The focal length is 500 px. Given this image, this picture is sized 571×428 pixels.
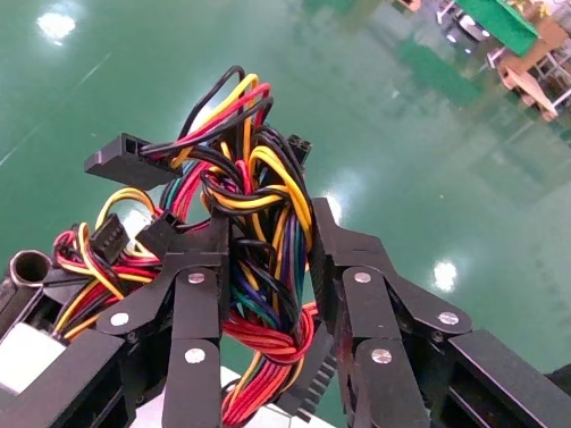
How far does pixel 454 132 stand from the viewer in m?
3.437

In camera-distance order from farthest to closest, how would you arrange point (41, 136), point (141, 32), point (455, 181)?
point (455, 181) → point (141, 32) → point (41, 136)

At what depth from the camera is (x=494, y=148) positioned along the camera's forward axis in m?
3.669

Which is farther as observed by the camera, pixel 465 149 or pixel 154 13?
pixel 465 149

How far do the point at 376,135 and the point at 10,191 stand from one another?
1984 mm

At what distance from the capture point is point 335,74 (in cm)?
294.0

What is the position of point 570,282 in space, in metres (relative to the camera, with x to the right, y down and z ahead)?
(1.667, 0.401, 3.078)

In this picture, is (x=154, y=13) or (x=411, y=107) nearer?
(x=154, y=13)

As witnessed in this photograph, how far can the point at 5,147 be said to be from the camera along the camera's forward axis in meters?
1.386

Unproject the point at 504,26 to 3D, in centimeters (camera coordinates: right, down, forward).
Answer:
(196.2, -169.3, 462.8)

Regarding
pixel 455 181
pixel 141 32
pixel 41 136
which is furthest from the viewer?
pixel 455 181

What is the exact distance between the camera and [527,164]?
384.4cm

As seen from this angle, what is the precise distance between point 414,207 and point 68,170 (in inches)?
68.28

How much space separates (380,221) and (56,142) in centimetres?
145.1

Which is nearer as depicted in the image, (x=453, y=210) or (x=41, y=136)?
(x=41, y=136)

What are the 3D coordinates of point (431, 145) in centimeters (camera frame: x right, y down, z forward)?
(88.5, -41.7, 311.9)

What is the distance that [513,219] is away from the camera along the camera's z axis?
124.18 inches

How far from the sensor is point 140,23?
6.990 ft

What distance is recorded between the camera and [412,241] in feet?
7.869

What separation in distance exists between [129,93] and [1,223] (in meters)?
0.776

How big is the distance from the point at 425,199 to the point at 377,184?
0.339 metres

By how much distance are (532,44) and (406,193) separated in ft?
9.847

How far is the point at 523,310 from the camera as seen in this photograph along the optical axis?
2.594 metres
